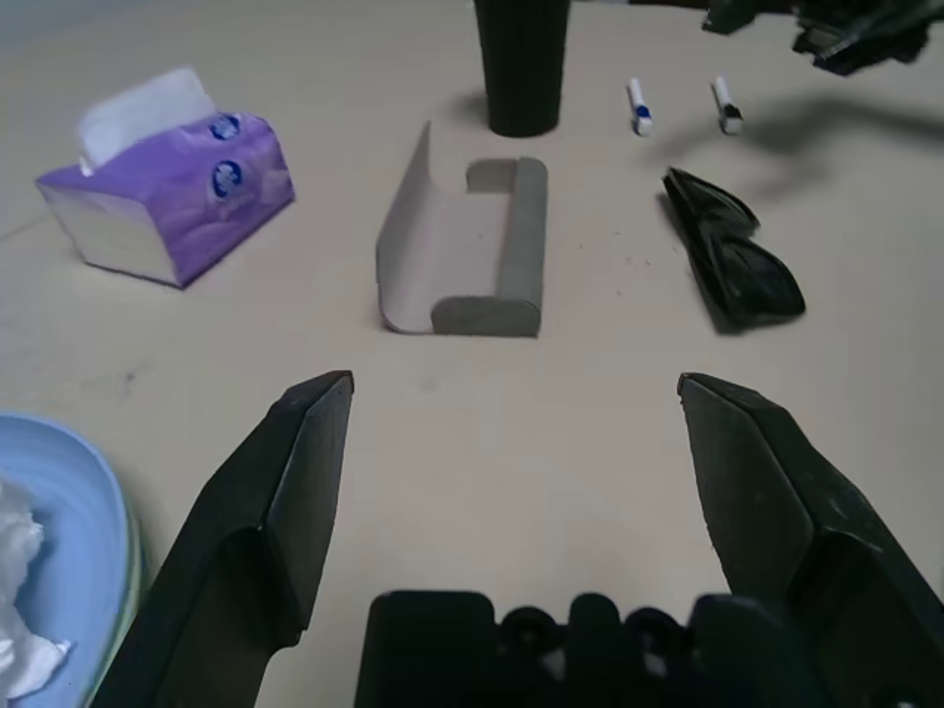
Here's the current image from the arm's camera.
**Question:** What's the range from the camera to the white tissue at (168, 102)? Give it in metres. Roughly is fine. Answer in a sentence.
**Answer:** The camera is separated from the white tissue at (168, 102) by 0.36 metres.

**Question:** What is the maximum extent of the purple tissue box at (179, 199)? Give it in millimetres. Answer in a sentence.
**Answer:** Judging from the image, the purple tissue box at (179, 199) is about 141 millimetres long.

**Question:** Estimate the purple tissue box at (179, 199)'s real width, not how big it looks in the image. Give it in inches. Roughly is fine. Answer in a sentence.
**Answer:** A gripper closing on the purple tissue box at (179, 199) needs an opening of about 3 inches.

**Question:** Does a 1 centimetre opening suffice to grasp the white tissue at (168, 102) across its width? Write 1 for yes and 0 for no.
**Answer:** 0

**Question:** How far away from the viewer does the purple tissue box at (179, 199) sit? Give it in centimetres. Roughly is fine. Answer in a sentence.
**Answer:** Measured from the camera, the purple tissue box at (179, 199) is 33 centimetres away.

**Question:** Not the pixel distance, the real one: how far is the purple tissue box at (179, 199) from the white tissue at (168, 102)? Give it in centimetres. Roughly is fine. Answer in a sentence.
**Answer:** The purple tissue box at (179, 199) and the white tissue at (168, 102) sit about 8 centimetres from each other.

